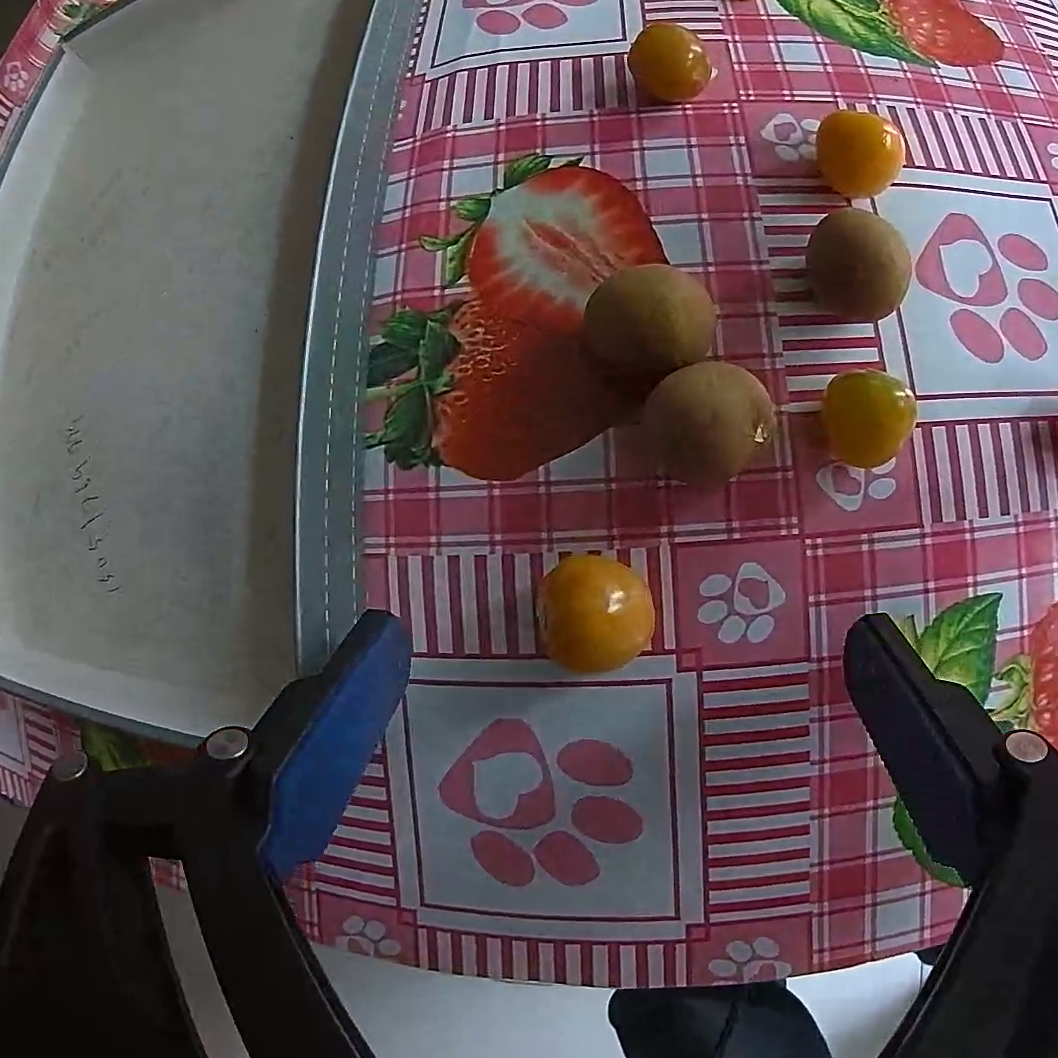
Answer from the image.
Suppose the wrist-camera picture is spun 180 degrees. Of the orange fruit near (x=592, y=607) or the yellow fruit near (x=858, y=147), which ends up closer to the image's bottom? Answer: The yellow fruit
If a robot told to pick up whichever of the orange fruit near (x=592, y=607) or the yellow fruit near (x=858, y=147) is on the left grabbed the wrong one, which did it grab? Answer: The yellow fruit
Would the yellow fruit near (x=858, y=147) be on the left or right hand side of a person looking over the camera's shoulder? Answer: Right
